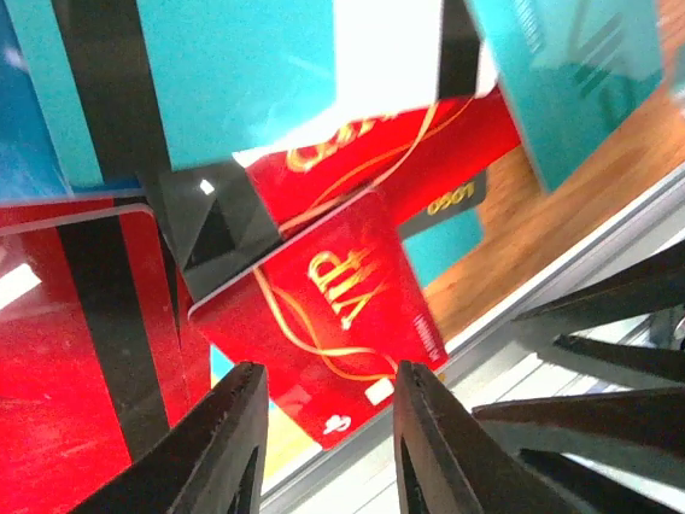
**Scanning the photo from top to bottom, do you reach the red VIP credit card at (x=329, y=311) before the blue VIP card at (x=563, y=4)?**
no

**Scanning the image column by column from left to right, which do you reach first, the red VIP credit card at (x=329, y=311) or the blue VIP card at (x=563, y=4)?**
the red VIP credit card

**Where would you grab the blue VIP card at (x=563, y=4), its right or left side, to pull it in toward the middle of the image?**
left

